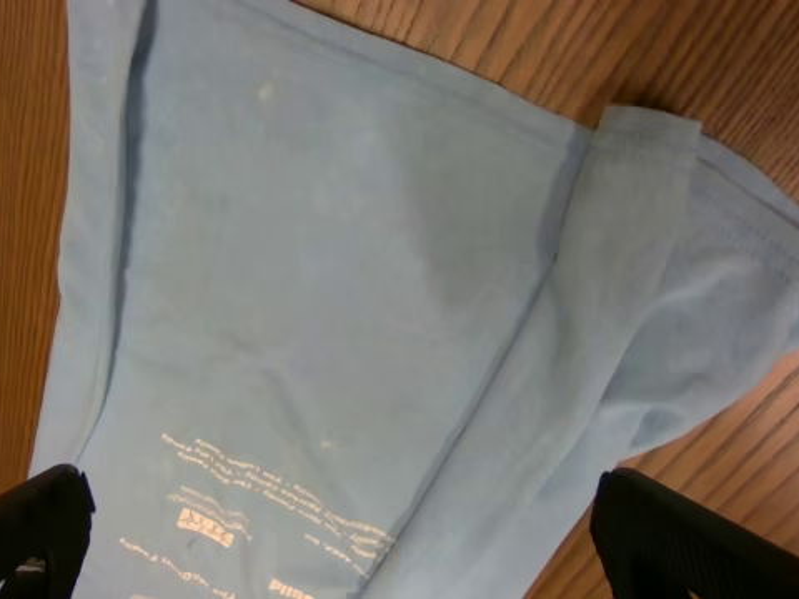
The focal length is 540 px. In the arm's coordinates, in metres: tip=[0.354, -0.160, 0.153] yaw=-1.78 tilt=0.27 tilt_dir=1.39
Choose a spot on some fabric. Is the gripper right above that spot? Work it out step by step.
Fabric: at (425, 293)
Going straight down, the gripper lands at: (442, 228)
Error right in the picture ≈ -0.006 m
Error up in the picture ≈ -0.032 m
Picture right, in the arm's axes = (cos(yaw), sin(yaw)) = (cos(-1.78), sin(-1.78)) = (-0.208, -0.978)
Picture up, in the arm's axes = (-sin(yaw), cos(yaw)) = (0.978, -0.208)
Move = error right × picture right + error up × picture up = -0.006 × (-0.208, -0.978) + (-0.032) × (0.978, -0.208) = (-0.030, 0.013) m
New position = tip + move = (0.354, -0.160) + (-0.030, 0.013) = (0.324, -0.147) m
Length of the move = √((-0.030)² + 0.013²) = 0.033 m
Lined up (within 0.02 m)? 0.033 ≥ 0.02, so no
